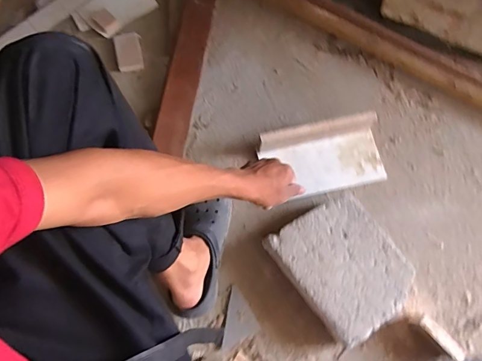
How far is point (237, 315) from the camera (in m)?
0.758
